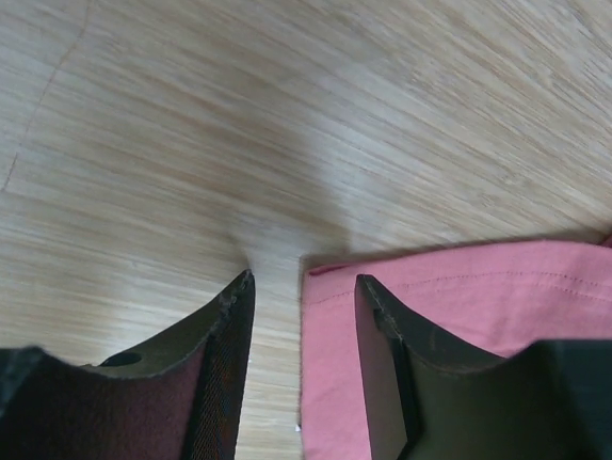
Question: How far away from the viewer does the spot at (x=521, y=76) sit?
Answer: Around 0.134 metres.

Question: How far away from the viewer does the spot at (x=9, y=276) sit?
Answer: Around 0.130 metres.

Question: How far away from the viewer does the spot at (x=229, y=24) sit?
Answer: Around 0.108 metres.

